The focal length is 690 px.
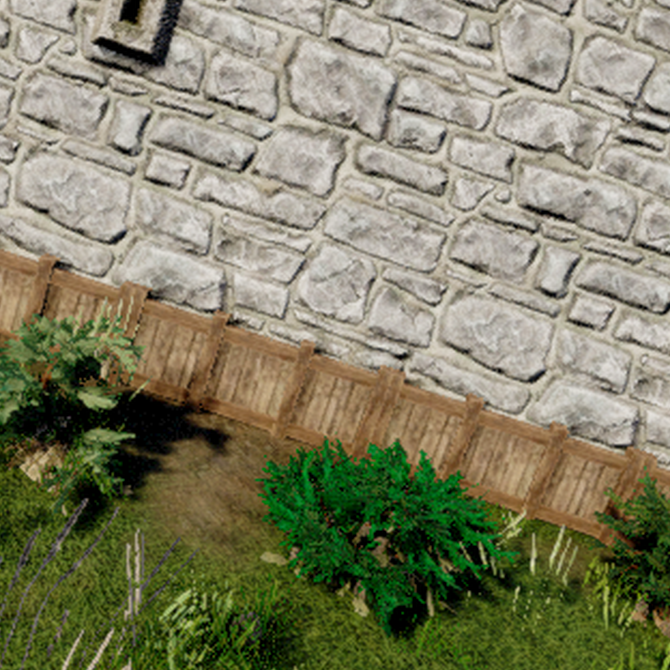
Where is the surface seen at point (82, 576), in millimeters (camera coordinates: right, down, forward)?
(-1775, 1656, 5401)

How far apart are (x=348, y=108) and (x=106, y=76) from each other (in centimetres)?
267

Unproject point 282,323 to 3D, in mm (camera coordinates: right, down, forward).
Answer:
(-579, -192, 7984)

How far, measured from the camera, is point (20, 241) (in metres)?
7.94

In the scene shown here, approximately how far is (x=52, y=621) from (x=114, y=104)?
5013mm

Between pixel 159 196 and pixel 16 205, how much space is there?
1626 mm

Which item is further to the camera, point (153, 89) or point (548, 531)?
point (548, 531)

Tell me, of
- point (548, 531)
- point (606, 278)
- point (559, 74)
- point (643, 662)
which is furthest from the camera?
point (548, 531)

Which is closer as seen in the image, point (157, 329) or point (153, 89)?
point (153, 89)

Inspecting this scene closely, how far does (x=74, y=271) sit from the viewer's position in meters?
8.00

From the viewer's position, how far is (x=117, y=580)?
5.46m

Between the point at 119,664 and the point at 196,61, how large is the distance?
18.2ft

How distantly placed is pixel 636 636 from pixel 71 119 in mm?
7730

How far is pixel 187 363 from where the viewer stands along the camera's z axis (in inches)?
316

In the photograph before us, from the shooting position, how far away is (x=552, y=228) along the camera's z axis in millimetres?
7398

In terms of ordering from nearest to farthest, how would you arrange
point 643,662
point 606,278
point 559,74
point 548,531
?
point 643,662 → point 559,74 → point 606,278 → point 548,531

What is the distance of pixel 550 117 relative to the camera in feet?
23.1

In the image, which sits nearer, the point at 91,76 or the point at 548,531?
the point at 91,76

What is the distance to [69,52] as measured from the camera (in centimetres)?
726

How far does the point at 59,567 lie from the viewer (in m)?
5.41

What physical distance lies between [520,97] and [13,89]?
553 cm

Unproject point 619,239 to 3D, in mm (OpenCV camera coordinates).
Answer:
(3177, -1086, 7374)

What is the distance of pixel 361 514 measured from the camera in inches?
264
